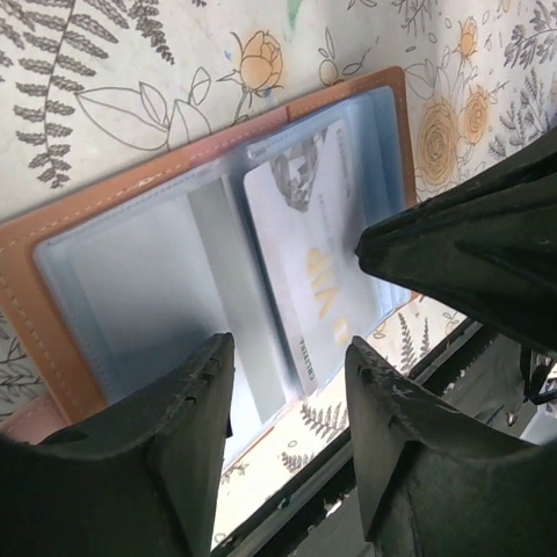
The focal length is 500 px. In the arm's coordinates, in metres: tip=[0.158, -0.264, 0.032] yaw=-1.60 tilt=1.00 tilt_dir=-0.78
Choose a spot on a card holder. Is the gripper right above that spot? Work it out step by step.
Card holder: pixel (122, 272)
Where the gripper would land: (244, 332)
Error right in the image ≈ -0.040 m
Error up in the image ≈ 0.026 m
Image right, in the arm's axes = (cos(yaw), sin(yaw)) = (cos(-1.60), sin(-1.60)) = (-0.029, -1.000)
Image up, in the arm's axes = (-sin(yaw), cos(yaw)) = (1.000, -0.029)
Move = error right × image right + error up × image up = -0.040 × (-0.029, -1.000) + 0.026 × (1.000, -0.029) = (0.027, 0.039) m
Target = tip + move = (0.158, -0.264) + (0.027, 0.039) = (0.185, -0.225) m
Length of the move = √(0.027² + 0.039²) = 0.047 m
Lined up (within 0.02 m)? 0.047 ≥ 0.02, so no
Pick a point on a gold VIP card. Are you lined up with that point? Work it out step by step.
Gold VIP card: pixel (303, 192)
Where the gripper would land: (244, 332)
Error right in the image ≈ 0.025 m
Error up in the image ≈ 0.045 m
Image right, in the arm's axes = (cos(yaw), sin(yaw)) = (cos(-1.60), sin(-1.60)) = (-0.029, -1.000)
Image up, in the arm's axes = (-sin(yaw), cos(yaw)) = (1.000, -0.029)
Move = error right × image right + error up × image up = 0.025 × (-0.029, -1.000) + 0.045 × (1.000, -0.029) = (0.044, -0.026) m
Target = tip + move = (0.158, -0.264) + (0.044, -0.026) = (0.202, -0.290) m
Length of the move = √(0.044² + (-0.026)²) = 0.051 m
Lined up (within 0.02 m)? 0.051 ≥ 0.02, so no
